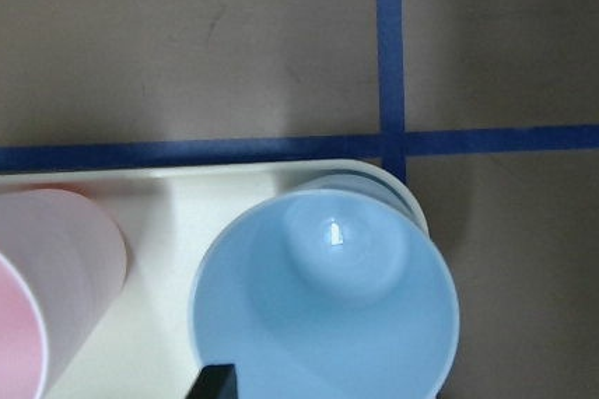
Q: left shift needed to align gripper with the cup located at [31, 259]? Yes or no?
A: yes
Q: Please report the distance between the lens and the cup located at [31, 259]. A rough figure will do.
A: 19 centimetres
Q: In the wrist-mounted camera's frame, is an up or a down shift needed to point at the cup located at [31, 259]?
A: up
